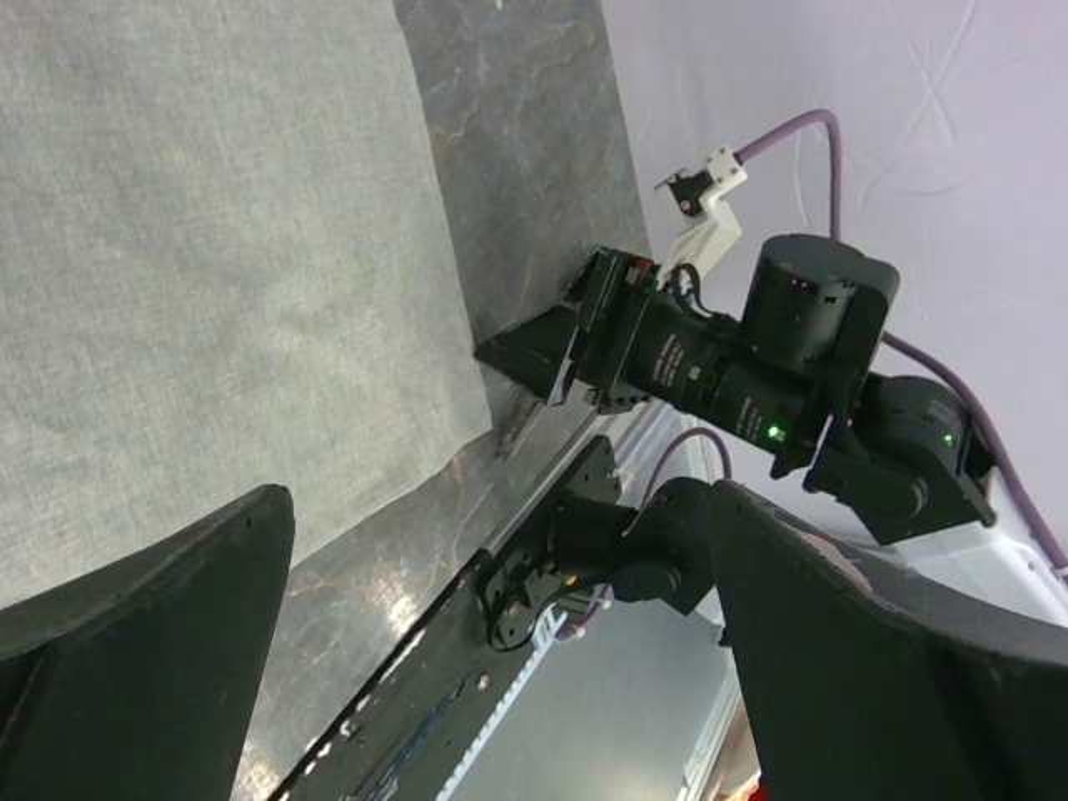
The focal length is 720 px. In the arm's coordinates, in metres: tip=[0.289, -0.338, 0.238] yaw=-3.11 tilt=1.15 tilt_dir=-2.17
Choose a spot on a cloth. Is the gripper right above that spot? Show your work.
Cloth: at (127, 304)
Going straight down, the gripper lands at: (51, 434)
Gap right in the picture ≈ 0.032 m
Gap up in the picture ≈ 0.053 m
Picture right, in the arm's axes = (cos(yaw), sin(yaw)) = (cos(-3.11), sin(-3.11)) = (-1.000, -0.032)
Picture up, in the arm's axes = (-sin(yaw), cos(yaw)) = (0.032, -1.000)
Move = gap right * picture right + gap up * picture up = 0.032 * (-1.000, -0.032) + 0.053 * (0.032, -1.000) = (-0.030, -0.054) m
Target = tip + move = (0.289, -0.338) + (-0.030, -0.054) = (0.259, -0.392) m
Distance to move = sqrt((-0.030)^2 + (-0.054)^2) = 0.062 m
Lined up (within 0.02 m)? 0.062 >= 0.02, so no
